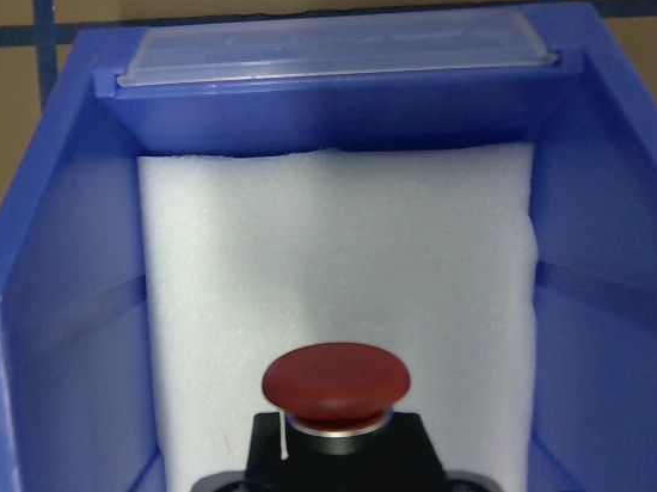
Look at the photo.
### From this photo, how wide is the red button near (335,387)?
3.8 centimetres

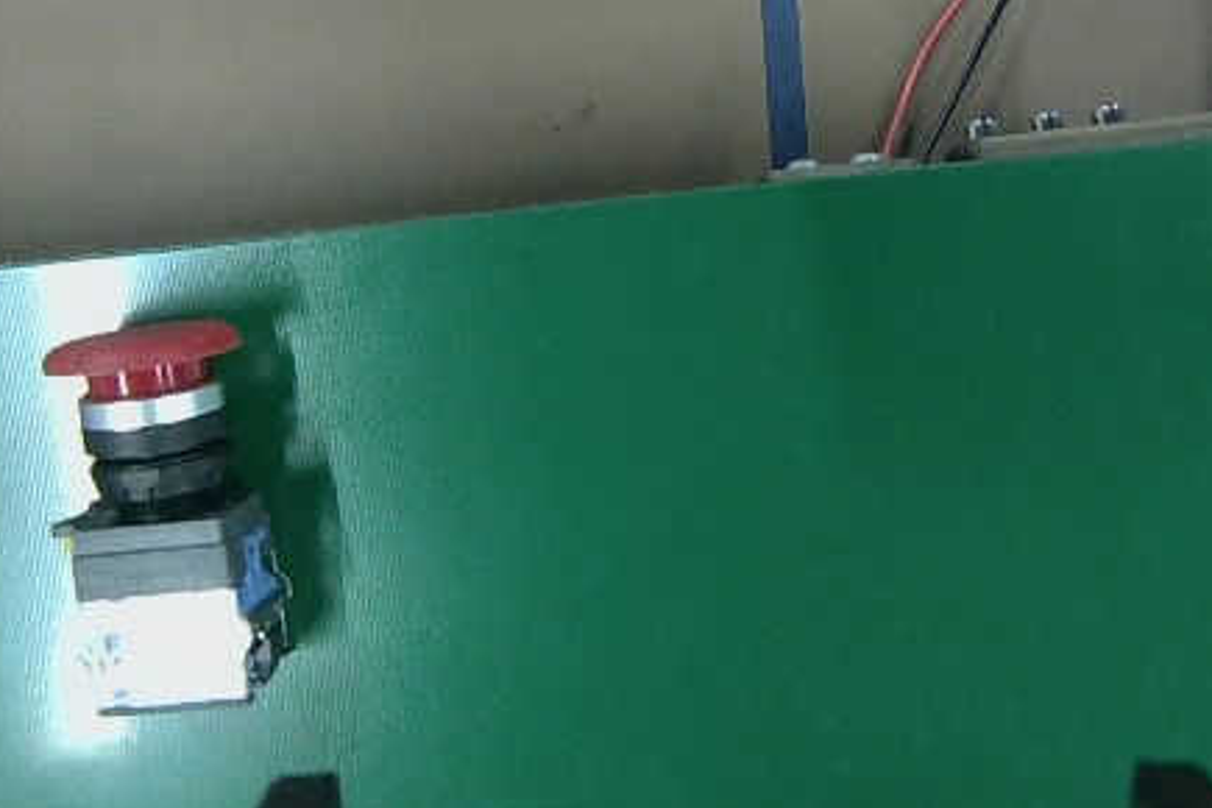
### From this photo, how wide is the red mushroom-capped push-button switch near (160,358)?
1.6 centimetres

